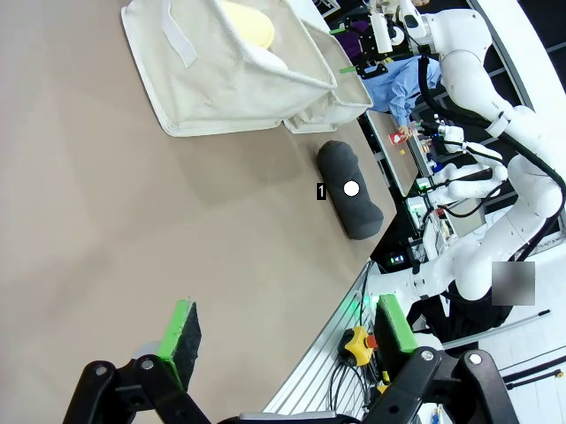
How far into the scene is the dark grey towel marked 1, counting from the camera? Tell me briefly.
The camera sees the dark grey towel marked 1 at a depth of 62.4 centimetres.
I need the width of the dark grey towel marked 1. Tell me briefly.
The width of the dark grey towel marked 1 is 7.8 centimetres.
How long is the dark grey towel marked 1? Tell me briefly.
The real-world length of the dark grey towel marked 1 comes to approximately 21.0 centimetres.
